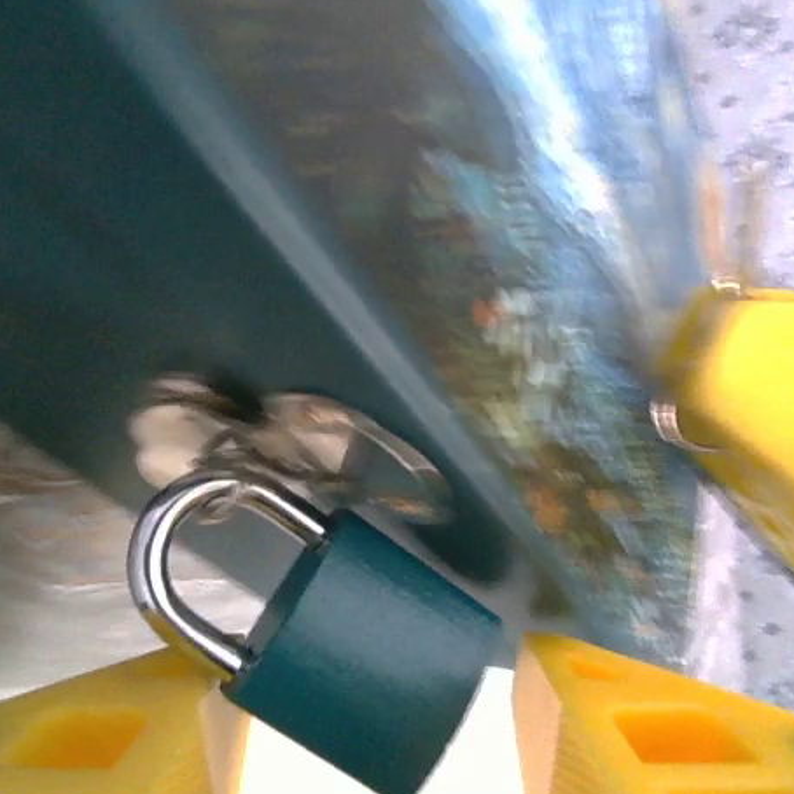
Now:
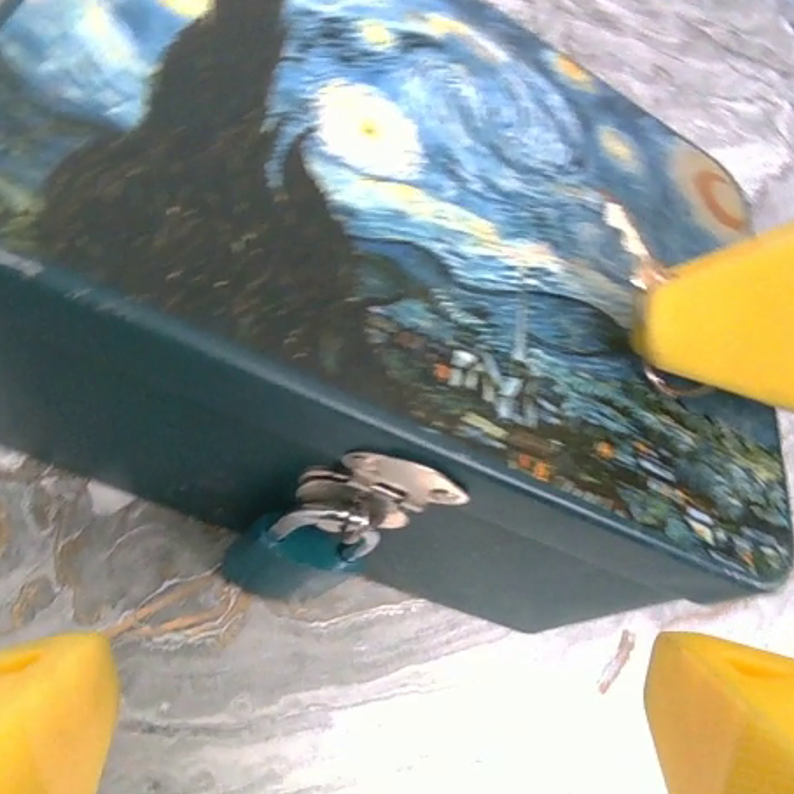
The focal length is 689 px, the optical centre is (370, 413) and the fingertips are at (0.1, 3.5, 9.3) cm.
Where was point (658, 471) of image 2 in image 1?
[624, 542]
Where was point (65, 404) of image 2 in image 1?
out of view
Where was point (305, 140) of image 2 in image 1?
out of view
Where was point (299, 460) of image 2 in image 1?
[171, 359]
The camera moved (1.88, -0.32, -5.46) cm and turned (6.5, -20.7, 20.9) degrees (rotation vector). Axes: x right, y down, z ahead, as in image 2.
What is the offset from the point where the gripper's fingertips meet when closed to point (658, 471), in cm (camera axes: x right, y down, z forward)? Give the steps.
Match in image 1: (624, 542)
Lens distortion: small
Without the rotation = (624, 542) rotated by (-6.5, 20.7, -20.9) degrees = (1032, 486)
Disparity in x = 1032 - 658 = 374 px
Pixels from centre = 1032 - 370 = 662 px
Depth = (focal length * move right - pixels from centre * move ahead) / disparity = (689 * 1.88 - 662 * (-5.46)) / 374 = (1295.32 - (-3614.52)) / 374 = 4909.84 / 374 = 13.1 cm
Right of the camera = (x - centre x) * depth / focal length = (658 - 370) * 13.1 / 689 = 5.5 cm
Down from the camera = (y - centre y) * depth / focal length = (471 - 413) * 13.1 / 689 = 1.1 cm
Offset = (right, down, depth) - fingertips = (5.5, 1.1, 13.1) - (0.1, 3.5, 9.3) = (5.4, -2.4, 3.8) cm
Between the fingers? no
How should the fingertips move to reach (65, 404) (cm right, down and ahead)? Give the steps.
Match in image 1: out of view, so can't triangulate
Estimated depth ≈ 12.7 cm
Right of the camera = (x - centre x) * depth / focal length = (65 - 370) * 12.7 / 689 = -5.6 cm
Down from the camera = (y - centre y) * depth / focal length = (404 - 413) * 12.7 / 689 = -0.2 cm
Offset = (right, down, depth) - fingertips = (-5.6, -0.2, 12.7) - (0.1, 3.5, 9.3) = (-5.7, -3.7, 3.4) cm
Between the fingers? no
